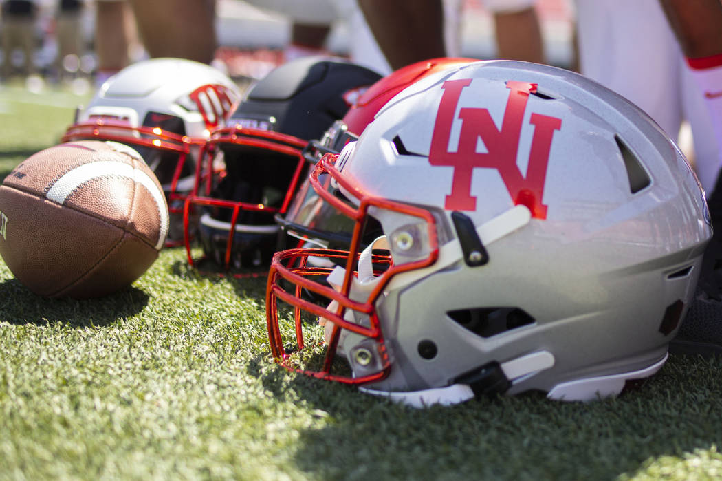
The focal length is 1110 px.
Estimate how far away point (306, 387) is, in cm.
79.7
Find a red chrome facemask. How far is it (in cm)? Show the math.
Location: (340, 296)
Endpoints: (311, 375), (365, 193)
Size in the image = sqrt((365 - 311)^2 + (375 - 193)^2) = 190 px
True size: about 13.9 cm
Depth = focal length * true size / size in the image = 1110 * 13.9 / 190 = 81.2 cm
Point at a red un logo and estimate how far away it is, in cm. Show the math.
Location: (494, 145)
Endpoints: (439, 111), (543, 181)
Size in the image = sqrt((543 - 439)^2 + (181 - 111)^2) = 125 px
True size: about 8.6 cm
Depth = focal length * true size / size in the image = 1110 * 8.6 / 125 = 76.4 cm
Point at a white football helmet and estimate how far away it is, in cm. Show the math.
Location: (497, 245)
Endpoints: (270, 310), (699, 187)
Size in the image = sqrt((699 - 270)^2 + (310 - 187)^2) = 446 px
True size: about 30.9 cm
Depth = focal length * true size / size in the image = 1110 * 30.9 / 446 = 76.9 cm
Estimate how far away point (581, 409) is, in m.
0.782
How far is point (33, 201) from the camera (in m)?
0.918
